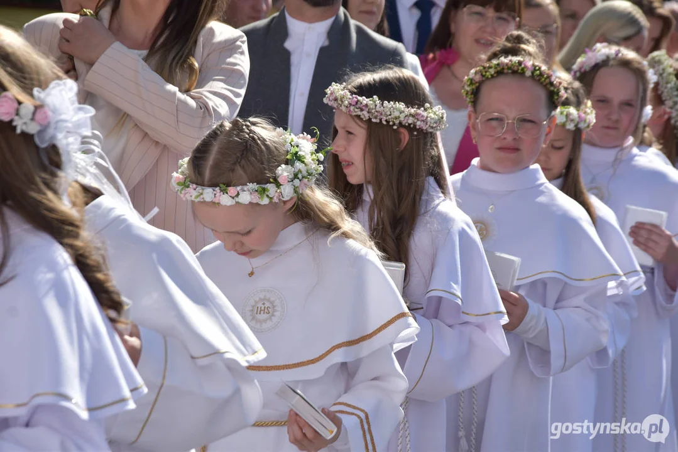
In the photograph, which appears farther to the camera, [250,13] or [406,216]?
[250,13]

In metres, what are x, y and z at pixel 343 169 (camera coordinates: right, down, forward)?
(0.02, -0.25, 8.19)

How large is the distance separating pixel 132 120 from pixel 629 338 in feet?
14.7

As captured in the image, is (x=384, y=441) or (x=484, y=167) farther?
(x=484, y=167)

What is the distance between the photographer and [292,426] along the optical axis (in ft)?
20.1

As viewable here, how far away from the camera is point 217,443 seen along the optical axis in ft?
21.9

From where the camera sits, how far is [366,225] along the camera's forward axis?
8023 mm

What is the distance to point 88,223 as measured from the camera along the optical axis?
182 inches

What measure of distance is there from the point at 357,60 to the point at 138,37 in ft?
7.51

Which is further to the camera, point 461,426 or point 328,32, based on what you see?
point 328,32

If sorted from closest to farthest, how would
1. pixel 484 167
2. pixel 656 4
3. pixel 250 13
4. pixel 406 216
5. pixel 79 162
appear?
1. pixel 79 162
2. pixel 406 216
3. pixel 484 167
4. pixel 250 13
5. pixel 656 4

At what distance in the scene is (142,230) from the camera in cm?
479

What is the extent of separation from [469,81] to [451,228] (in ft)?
7.14

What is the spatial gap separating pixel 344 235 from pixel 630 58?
17.5 ft

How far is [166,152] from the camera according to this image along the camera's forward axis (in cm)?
772

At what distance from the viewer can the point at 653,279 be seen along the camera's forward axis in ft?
36.8

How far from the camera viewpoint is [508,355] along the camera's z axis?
7547mm

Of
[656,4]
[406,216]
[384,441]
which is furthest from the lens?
[656,4]

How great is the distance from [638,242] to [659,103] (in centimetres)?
325

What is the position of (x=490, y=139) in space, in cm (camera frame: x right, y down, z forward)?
(76, -43, 937)

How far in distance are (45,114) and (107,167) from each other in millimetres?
1775

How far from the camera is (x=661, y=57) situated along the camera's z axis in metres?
13.3

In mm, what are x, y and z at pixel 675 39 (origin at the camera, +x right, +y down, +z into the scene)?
(3079, -1709, 17187)
